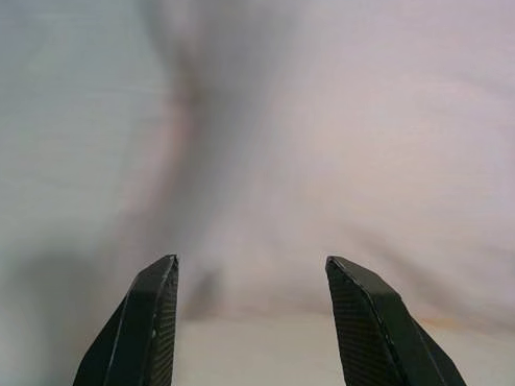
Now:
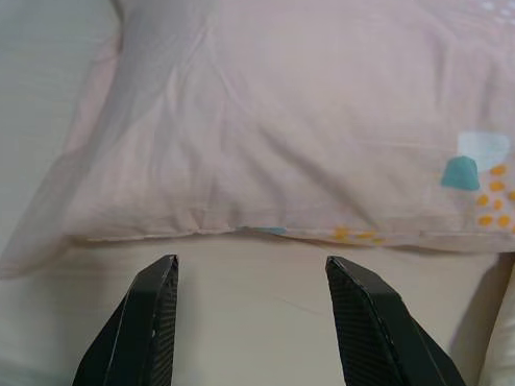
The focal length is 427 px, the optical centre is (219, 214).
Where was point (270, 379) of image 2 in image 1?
out of view
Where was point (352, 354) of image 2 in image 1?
on the gripper
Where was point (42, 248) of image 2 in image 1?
hidden
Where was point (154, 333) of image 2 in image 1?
on the gripper
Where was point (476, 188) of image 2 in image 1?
out of view
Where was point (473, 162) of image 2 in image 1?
out of view
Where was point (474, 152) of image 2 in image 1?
out of view
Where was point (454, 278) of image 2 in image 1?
out of view
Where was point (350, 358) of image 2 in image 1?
on the gripper
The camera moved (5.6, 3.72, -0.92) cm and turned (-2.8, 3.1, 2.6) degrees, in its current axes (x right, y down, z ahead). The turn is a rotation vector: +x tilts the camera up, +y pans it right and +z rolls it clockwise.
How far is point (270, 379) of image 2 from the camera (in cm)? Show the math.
In image 1: out of view, so can't triangulate
Estimated depth ~ 29.3 cm
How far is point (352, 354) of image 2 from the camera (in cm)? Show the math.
In image 1: it moves with the camera, so can't triangulate
Estimated depth ~ 9.3 cm
